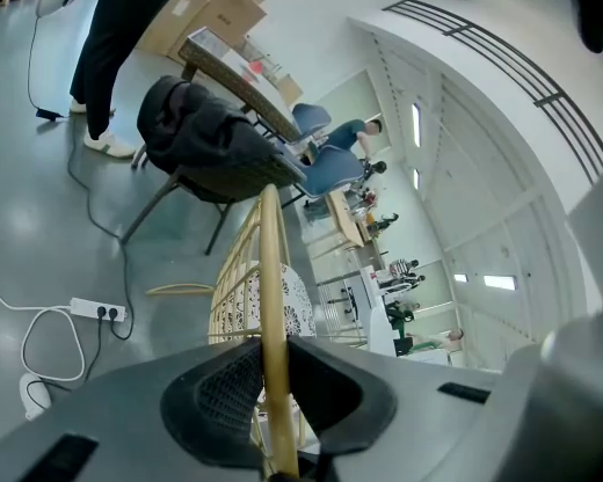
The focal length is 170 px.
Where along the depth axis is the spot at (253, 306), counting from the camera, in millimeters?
The camera is 395 mm from the spot at (253, 306).

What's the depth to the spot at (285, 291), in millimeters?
Approximately 518 mm.

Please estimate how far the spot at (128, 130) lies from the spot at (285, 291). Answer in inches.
I get 45.6 in.

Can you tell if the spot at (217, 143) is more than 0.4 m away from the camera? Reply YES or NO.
NO

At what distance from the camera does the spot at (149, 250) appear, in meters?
Close to 0.572 m.

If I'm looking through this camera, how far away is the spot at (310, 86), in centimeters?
Roughly 305.8 cm.

